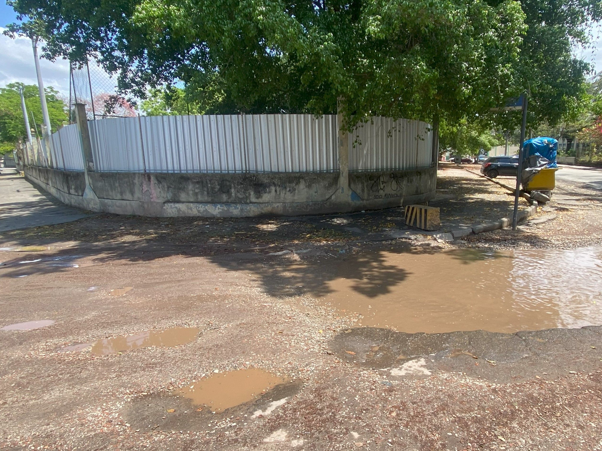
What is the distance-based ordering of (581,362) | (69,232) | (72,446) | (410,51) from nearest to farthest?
(72,446) → (581,362) → (410,51) → (69,232)

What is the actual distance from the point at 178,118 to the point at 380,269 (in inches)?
292

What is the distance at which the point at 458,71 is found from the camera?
7.52 metres

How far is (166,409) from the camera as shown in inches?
121

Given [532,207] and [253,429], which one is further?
[532,207]

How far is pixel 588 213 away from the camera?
1073 centimetres

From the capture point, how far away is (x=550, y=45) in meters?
10.0

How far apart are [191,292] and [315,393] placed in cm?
289

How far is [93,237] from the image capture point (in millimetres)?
9657

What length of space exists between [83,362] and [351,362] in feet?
7.58

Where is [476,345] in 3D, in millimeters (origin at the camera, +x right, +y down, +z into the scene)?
(1665, 1141, 3786)

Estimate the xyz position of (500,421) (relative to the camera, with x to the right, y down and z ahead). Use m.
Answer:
(1.34, 1.32, 2.66)

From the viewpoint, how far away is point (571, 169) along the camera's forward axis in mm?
32460

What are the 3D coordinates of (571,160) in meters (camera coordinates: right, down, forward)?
(29.33, -7.04, 42.07)

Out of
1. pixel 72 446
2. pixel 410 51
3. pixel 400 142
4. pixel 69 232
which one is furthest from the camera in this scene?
pixel 400 142

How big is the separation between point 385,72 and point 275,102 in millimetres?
6093

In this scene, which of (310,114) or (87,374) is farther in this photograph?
(310,114)

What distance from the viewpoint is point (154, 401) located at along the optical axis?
3190 millimetres

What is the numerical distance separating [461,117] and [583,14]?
14.1 feet

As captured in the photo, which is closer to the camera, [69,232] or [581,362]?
[581,362]

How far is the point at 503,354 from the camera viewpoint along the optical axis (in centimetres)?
358

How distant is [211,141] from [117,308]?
676 centimetres

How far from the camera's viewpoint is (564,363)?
11.0 ft
